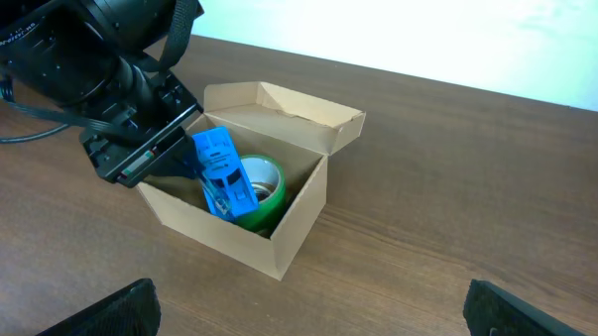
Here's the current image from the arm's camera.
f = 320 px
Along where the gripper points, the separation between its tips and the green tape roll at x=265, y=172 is 32.2cm.
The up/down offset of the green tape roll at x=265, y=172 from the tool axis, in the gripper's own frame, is 10.2cm down.
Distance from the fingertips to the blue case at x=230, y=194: 29.4cm.
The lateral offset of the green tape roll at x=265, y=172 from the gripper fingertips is 6.8cm to the left.
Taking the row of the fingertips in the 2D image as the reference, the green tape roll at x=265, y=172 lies above it.
